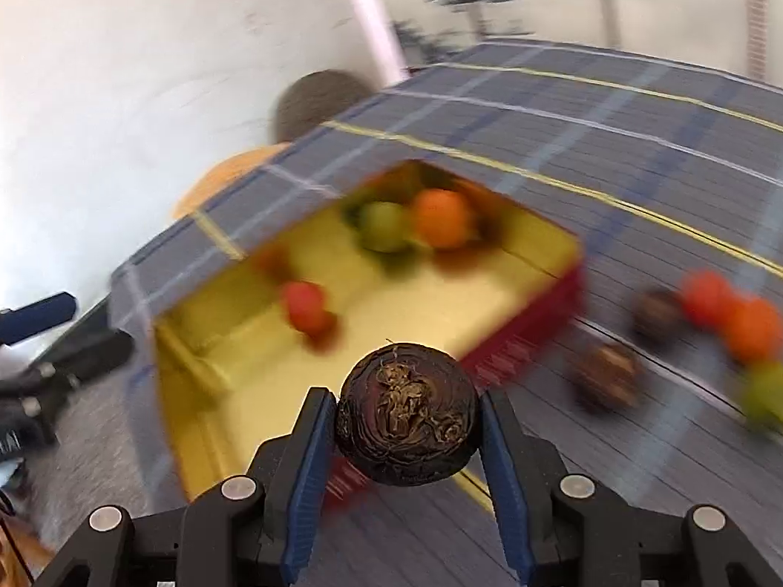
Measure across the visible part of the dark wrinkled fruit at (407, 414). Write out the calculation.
True span ≈ 3.6 cm
Endpoints: (407, 343), (407, 487)
Span in pixels = 487 - 343 = 144 px
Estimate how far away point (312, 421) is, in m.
0.097
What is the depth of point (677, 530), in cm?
6.2
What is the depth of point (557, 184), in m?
0.345
